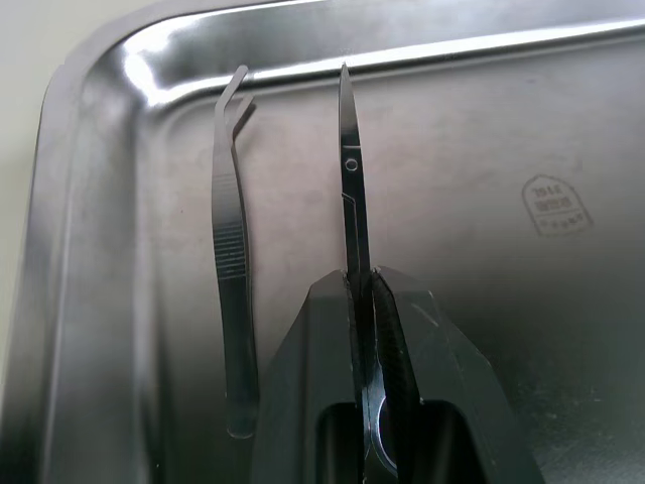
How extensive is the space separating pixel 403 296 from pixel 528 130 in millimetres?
97

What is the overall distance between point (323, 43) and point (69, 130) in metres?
0.088

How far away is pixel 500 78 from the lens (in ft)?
0.489

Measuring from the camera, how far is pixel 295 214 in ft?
0.411

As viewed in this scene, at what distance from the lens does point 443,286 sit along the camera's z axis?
11.4 centimetres

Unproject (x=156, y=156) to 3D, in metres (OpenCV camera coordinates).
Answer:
(-0.058, -0.029, 0.136)

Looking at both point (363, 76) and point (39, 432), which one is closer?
point (39, 432)

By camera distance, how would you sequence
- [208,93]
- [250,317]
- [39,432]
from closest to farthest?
1. [39,432]
2. [250,317]
3. [208,93]

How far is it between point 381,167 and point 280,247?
0.043 m

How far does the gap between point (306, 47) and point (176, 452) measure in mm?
133

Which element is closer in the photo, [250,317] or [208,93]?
[250,317]

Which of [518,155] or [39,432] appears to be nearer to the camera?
[39,432]

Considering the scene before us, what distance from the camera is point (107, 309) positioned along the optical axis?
10.7 centimetres

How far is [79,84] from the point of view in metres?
0.117

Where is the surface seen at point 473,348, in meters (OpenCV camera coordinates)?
(0.025, 0.018, 0.068)

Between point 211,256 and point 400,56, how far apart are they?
102 mm

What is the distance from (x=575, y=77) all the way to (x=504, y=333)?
4.19 inches

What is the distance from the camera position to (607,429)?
3.89 inches

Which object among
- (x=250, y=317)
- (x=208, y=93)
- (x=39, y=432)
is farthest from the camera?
(x=208, y=93)

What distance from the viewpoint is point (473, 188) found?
12.9 cm

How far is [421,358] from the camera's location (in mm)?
65

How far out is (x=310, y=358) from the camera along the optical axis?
65 millimetres

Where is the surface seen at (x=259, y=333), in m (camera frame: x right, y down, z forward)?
(-0.018, 0.025, 0.108)
